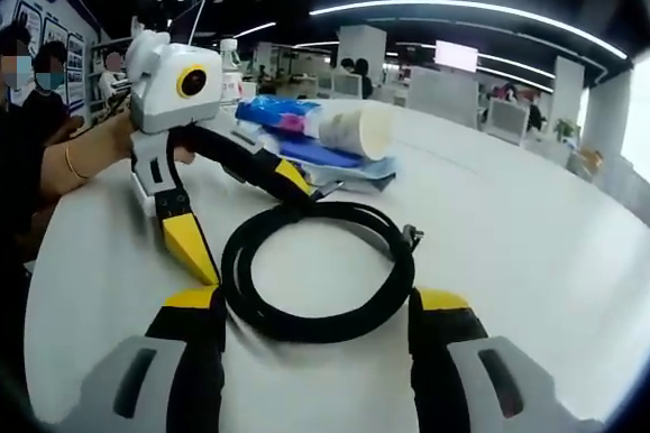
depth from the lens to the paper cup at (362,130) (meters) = 0.273
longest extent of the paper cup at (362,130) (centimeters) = 8.9
